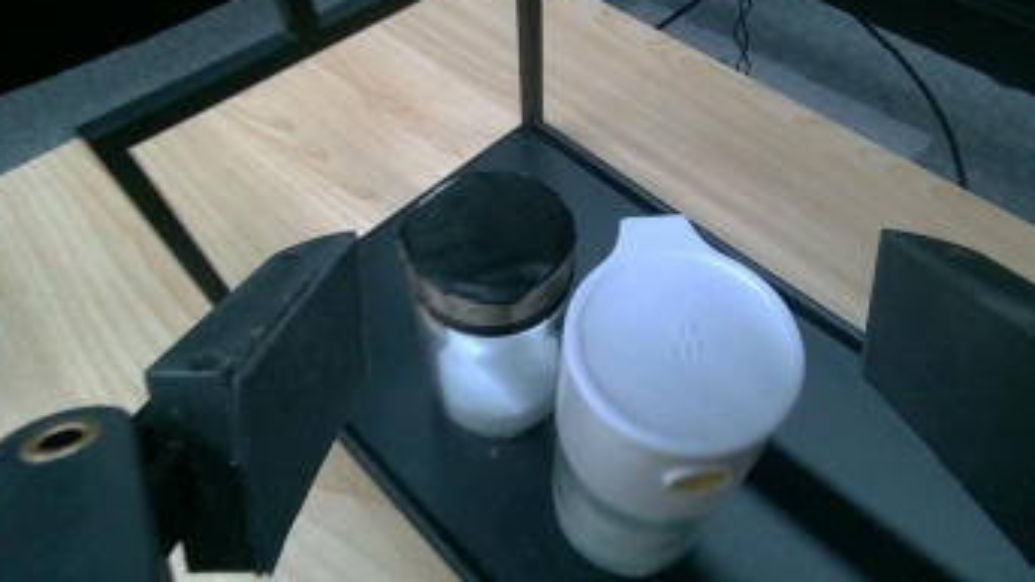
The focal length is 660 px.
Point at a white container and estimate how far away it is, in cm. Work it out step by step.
Location: (683, 357)
Edge pixels: (565, 341), (750, 465)
Apparent span = sqrt((750 - 565)**2 + (465 - 341)**2) = 223 px
Physical span ~ 5.1 cm
Distance from the camera = focal length * physical span / apparent span = 660 * 5.1 / 223 = 15.1 cm
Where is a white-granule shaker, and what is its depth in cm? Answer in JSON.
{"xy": [487, 230], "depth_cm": 21.2}
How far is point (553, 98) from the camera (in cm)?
43.9
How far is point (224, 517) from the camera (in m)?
0.06
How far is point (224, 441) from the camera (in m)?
0.06
